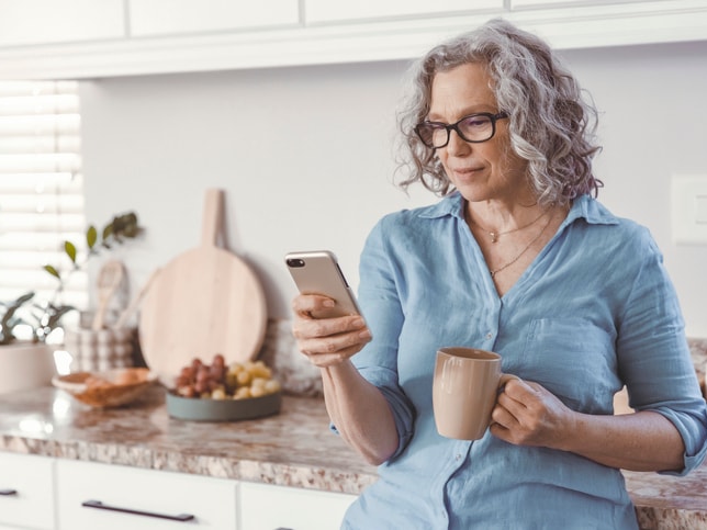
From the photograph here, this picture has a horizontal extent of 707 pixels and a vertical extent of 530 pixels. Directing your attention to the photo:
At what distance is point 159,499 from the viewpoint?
6.02 feet

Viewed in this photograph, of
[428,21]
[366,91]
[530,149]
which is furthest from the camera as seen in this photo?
[366,91]

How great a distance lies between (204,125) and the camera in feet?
7.77

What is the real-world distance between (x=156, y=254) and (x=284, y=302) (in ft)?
1.19

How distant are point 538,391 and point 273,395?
2.82 ft

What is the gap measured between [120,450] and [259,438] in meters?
0.26

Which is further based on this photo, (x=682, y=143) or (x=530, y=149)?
(x=682, y=143)

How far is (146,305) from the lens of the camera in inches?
94.3

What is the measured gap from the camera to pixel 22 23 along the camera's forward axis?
215 centimetres

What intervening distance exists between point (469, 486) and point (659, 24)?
0.79m

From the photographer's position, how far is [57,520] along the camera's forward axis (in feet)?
6.37

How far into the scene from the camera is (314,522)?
5.63ft

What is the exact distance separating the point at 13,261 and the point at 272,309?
0.77 m

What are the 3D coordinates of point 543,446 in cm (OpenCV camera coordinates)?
(25, 24, 136)

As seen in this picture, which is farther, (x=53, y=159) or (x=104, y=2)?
(x=53, y=159)

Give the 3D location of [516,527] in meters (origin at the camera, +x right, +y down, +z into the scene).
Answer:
(0.22, 0.36, 1.39)

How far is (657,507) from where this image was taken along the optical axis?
4.92 ft

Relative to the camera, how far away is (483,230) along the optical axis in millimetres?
1534

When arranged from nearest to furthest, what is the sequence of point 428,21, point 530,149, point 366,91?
point 530,149
point 428,21
point 366,91

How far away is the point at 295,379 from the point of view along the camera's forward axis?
2277mm

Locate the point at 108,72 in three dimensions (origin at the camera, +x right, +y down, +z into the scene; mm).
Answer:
(-504, -395, 2091)

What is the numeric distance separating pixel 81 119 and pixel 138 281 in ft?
1.41
